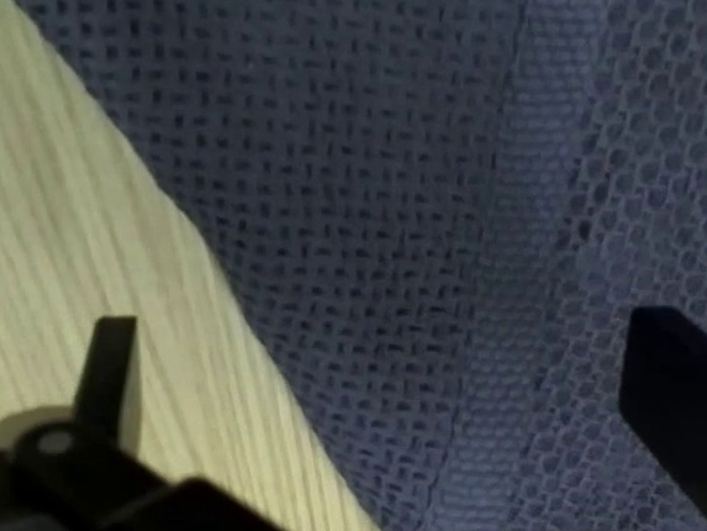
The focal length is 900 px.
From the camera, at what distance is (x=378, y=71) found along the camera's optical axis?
0.174 m

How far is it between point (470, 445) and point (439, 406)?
0.012 meters

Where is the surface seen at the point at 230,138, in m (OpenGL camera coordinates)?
(-0.023, 0.024, -0.166)

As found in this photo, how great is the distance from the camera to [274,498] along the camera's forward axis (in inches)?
8.90

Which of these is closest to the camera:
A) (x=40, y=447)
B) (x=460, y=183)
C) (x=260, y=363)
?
(x=40, y=447)

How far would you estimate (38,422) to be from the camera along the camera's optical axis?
0.113 metres

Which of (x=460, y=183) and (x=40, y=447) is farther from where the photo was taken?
(x=460, y=183)

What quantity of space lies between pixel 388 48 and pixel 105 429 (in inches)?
3.68

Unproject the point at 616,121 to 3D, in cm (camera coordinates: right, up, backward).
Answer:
(5.3, 2.9, -19.4)

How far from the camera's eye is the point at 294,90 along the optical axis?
169mm

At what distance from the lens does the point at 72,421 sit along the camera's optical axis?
113 mm

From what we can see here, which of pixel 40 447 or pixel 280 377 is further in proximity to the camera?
pixel 280 377

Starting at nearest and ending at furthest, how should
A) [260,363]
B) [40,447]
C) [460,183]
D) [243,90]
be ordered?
[40,447], [243,90], [460,183], [260,363]

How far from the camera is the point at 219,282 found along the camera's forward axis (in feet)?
0.651

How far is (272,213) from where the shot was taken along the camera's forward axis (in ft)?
0.570

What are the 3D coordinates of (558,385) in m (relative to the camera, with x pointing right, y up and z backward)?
(0.044, -0.026, -0.209)

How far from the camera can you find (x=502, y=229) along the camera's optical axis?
193 millimetres

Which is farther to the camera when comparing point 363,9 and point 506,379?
point 506,379

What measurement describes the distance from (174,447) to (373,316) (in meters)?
0.063

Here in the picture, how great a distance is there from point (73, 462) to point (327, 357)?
89mm

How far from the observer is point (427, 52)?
0.176m

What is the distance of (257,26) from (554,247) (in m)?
0.079
